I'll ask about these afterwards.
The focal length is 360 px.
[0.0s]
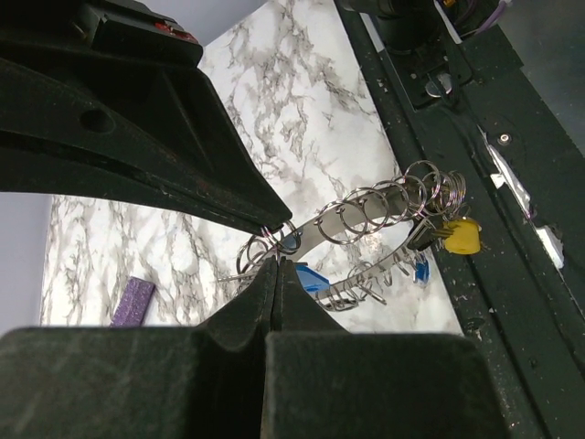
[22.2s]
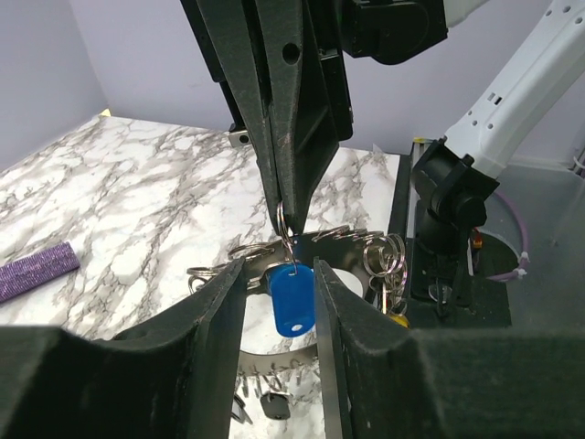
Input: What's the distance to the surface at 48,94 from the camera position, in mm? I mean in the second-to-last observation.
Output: 99mm
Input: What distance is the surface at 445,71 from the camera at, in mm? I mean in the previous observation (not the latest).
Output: 403mm
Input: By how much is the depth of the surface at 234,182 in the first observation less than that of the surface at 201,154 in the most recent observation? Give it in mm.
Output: 556mm
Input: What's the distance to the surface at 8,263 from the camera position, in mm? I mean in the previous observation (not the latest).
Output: 676mm
